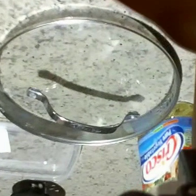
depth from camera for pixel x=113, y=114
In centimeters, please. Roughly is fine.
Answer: The depth is 53 cm.
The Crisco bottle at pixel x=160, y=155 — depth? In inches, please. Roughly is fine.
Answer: The camera is 19 in from the Crisco bottle at pixel x=160, y=155.
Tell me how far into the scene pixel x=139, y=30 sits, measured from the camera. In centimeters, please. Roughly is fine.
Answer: 40 cm or so.
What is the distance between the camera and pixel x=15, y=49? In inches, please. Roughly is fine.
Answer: Looks like 17 in.
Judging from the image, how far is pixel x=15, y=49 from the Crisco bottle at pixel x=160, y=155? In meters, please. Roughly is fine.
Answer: It's about 0.22 m.
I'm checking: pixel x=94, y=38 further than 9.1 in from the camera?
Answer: yes
